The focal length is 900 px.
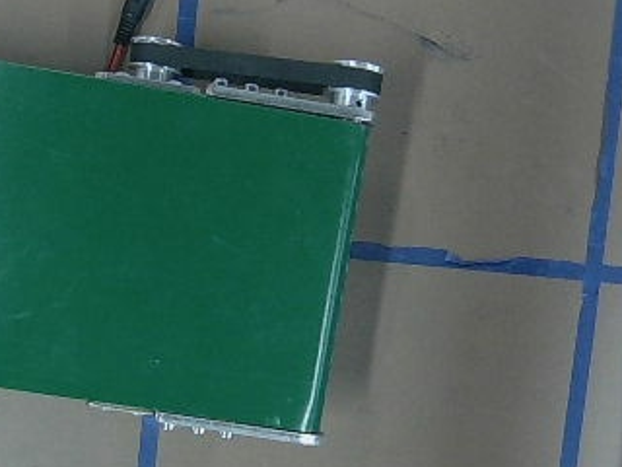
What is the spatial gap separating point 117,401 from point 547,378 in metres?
0.250

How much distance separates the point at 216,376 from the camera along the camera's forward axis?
16.53 inches

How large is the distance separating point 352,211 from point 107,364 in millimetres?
137

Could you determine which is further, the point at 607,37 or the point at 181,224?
the point at 607,37

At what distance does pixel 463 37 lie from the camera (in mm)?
514

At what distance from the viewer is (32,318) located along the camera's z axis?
40.7 cm

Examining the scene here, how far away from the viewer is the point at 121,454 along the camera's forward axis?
1.577ft

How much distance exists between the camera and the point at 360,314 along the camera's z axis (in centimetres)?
50.4

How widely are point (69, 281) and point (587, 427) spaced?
307 millimetres

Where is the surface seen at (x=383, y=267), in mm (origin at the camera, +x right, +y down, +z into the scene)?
(40, 19, 506)

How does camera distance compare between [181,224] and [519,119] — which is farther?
[519,119]

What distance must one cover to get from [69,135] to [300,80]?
11.1cm

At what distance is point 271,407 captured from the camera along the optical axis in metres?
0.423

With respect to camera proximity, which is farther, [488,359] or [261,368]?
[488,359]

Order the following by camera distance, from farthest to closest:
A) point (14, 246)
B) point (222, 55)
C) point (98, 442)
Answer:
point (98, 442), point (222, 55), point (14, 246)

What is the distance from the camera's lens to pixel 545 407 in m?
0.522

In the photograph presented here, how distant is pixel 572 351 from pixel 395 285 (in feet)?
0.357

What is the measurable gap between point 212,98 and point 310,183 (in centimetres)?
6.0

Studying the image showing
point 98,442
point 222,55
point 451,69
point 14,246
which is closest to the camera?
point 14,246

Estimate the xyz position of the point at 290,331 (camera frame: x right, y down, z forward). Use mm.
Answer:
(-10, 47, 428)

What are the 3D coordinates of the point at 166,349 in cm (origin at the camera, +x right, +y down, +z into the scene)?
(-6.8, 5.4, 41.7)

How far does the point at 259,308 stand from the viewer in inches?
16.76

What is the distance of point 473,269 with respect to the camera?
515 millimetres
